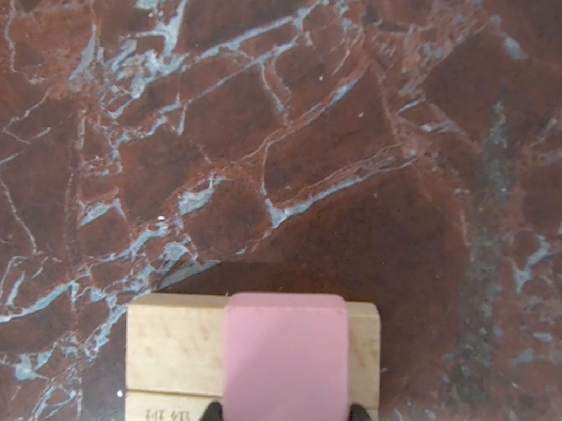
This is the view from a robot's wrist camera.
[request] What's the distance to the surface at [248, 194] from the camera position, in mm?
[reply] 122 millimeters.
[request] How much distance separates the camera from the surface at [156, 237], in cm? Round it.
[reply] 13 centimeters.
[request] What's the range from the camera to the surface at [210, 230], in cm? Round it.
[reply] 12 centimeters.
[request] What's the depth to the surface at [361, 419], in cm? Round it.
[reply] 8 centimeters.
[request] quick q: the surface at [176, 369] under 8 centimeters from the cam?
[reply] Nope.
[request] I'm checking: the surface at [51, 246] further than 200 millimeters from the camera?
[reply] Nope.
